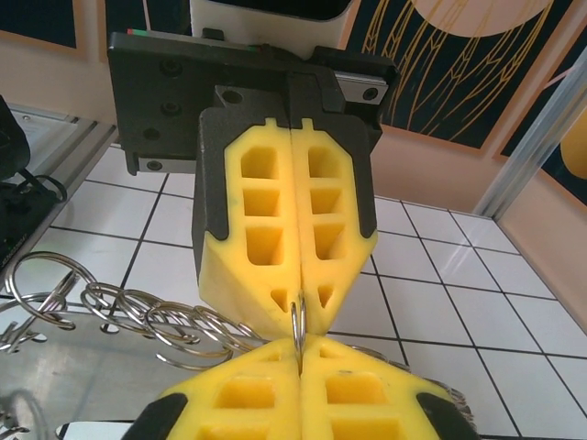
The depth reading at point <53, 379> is 11.0 inches.
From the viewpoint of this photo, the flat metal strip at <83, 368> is 11.5 inches away.
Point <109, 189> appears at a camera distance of 18.7 inches.
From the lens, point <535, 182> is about 26.5 inches away.
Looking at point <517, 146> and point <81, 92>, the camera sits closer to point <81, 92>.
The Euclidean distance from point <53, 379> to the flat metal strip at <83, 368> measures 0.8 inches.
